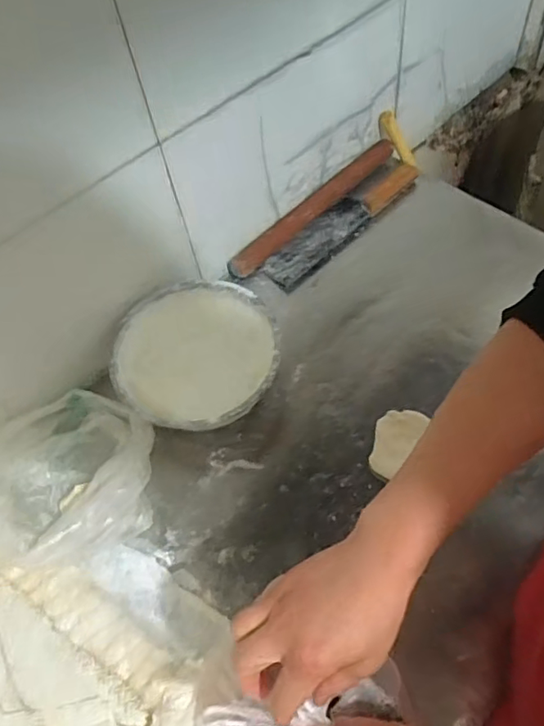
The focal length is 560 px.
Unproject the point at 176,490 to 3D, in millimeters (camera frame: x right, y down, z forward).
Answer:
(-110, 151, 674)

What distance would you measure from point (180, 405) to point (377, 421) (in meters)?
0.242

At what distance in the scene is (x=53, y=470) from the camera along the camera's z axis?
66.9cm

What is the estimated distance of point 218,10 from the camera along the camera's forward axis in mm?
523

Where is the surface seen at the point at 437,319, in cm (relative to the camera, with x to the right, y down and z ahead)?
(23.2, -6.1, 75.6)

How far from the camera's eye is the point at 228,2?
52.3 cm

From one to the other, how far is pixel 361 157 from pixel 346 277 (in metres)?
0.227

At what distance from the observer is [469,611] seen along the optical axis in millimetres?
598

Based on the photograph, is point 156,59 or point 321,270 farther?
point 321,270

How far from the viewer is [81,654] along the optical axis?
1.837ft

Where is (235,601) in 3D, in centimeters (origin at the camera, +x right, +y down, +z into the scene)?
(-3.7, 25.5, 59.9)

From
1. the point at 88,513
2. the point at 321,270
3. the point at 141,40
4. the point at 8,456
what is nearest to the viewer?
the point at 141,40

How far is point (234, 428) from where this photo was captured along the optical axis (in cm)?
71.2

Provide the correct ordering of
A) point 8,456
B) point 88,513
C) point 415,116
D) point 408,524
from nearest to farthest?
point 408,524 < point 88,513 < point 8,456 < point 415,116

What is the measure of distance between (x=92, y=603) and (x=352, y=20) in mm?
749

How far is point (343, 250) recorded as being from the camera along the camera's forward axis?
0.832 meters

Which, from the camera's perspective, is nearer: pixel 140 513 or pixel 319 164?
pixel 140 513

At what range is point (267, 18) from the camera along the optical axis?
0.582 m

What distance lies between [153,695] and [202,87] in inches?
24.39

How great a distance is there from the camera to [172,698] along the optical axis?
526 millimetres

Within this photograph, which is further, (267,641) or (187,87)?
(187,87)

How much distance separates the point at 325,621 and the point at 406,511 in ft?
0.296

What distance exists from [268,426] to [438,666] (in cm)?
33.0
